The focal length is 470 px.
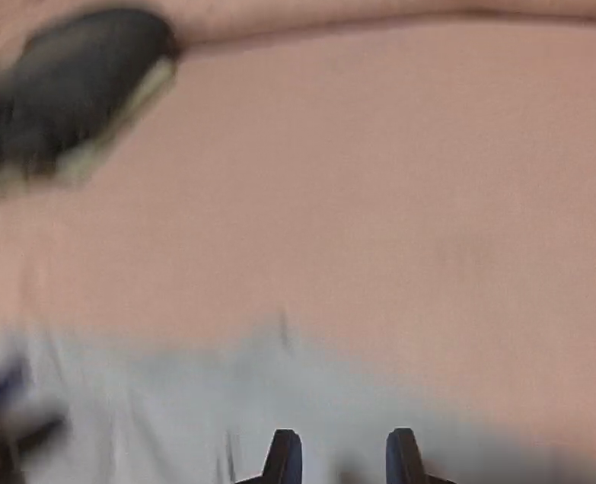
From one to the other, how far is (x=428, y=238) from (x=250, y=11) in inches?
14.56

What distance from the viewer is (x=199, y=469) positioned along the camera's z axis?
0.191 m

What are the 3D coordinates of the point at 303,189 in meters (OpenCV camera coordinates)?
(0.003, -0.033, 0.299)

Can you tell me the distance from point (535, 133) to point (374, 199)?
4.47 inches

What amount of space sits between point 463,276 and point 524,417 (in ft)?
0.253

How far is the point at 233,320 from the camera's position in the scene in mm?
245

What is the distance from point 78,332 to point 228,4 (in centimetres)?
38.7

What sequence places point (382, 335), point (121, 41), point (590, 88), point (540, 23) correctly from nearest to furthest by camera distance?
1. point (382, 335)
2. point (590, 88)
3. point (540, 23)
4. point (121, 41)

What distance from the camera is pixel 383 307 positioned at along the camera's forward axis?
0.217m

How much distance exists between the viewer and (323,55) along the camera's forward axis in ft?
1.408

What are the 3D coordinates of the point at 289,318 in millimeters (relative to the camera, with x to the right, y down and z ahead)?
(-4, 38, 232)

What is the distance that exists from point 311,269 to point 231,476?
0.376 ft

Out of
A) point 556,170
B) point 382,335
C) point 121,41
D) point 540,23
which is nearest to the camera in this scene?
point 382,335

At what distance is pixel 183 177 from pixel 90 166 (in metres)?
0.128

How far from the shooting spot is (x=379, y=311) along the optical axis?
216 mm

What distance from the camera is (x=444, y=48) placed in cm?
37.2

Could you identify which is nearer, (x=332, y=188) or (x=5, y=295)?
(x=332, y=188)

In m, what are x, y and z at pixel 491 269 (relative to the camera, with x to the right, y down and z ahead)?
(0.092, 0.011, 0.210)

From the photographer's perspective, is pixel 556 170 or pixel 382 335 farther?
pixel 556 170

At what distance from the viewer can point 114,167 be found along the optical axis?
0.429m

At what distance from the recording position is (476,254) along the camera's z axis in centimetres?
21.9

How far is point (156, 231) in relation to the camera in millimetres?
328

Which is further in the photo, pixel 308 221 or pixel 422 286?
pixel 308 221
